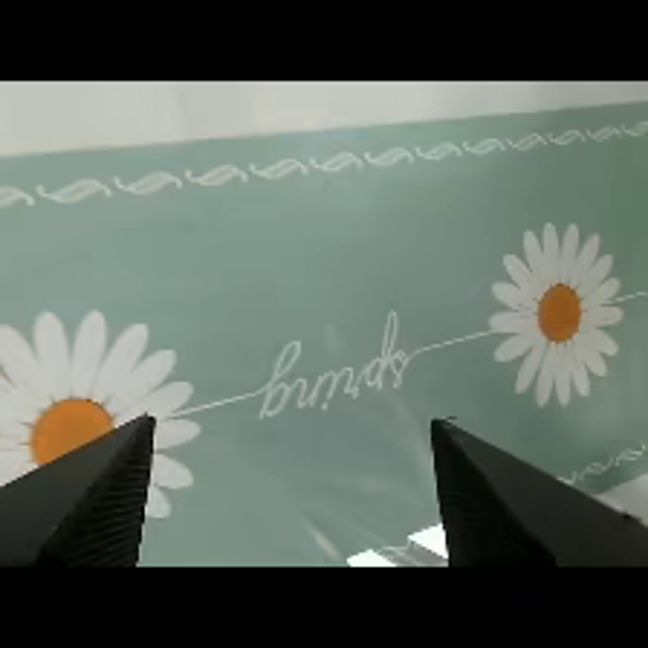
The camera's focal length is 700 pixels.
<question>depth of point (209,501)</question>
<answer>That's 347 mm.</answer>
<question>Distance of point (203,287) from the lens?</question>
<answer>About 343 mm.</answer>
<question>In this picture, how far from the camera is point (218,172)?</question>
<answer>Around 345 mm.</answer>
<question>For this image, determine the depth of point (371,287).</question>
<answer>About 389 mm from the camera.</answer>
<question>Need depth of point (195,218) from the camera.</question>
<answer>Around 340 mm.</answer>
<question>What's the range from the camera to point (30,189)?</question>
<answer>That's 305 mm.</answer>
